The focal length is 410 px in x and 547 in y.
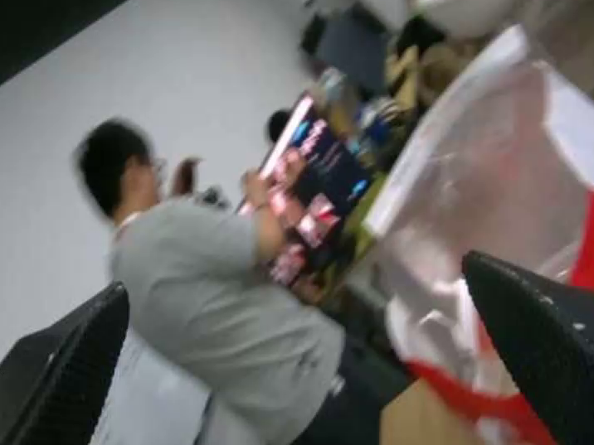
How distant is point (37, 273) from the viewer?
2.481 meters

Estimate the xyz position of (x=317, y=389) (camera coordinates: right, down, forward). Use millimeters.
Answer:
(50, 319, 1021)

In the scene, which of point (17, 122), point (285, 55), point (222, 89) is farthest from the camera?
point (285, 55)

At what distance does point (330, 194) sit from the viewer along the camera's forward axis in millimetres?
1673

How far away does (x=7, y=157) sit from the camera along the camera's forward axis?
270.7 centimetres

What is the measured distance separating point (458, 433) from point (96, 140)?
0.993m

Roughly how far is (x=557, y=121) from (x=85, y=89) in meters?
3.695

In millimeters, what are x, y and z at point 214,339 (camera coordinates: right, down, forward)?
(-210, 222, 996)

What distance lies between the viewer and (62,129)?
3.059 meters

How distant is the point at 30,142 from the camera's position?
2853mm

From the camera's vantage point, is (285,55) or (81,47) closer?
(81,47)

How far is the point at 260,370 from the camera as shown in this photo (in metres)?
1.013

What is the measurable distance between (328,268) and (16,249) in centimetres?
208.7

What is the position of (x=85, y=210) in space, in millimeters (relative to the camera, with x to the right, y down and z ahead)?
(-1546, -66, 2810)

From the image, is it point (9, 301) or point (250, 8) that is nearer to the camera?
point (9, 301)

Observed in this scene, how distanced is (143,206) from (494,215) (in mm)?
858

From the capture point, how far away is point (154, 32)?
13.457ft

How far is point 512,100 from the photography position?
50.5 cm

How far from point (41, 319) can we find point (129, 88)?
74.31 inches

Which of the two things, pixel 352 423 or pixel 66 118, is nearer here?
pixel 352 423

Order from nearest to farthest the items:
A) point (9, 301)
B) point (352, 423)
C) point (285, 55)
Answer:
point (352, 423)
point (9, 301)
point (285, 55)

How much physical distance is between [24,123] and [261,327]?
284.5 centimetres

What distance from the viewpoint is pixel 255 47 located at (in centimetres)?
483.6
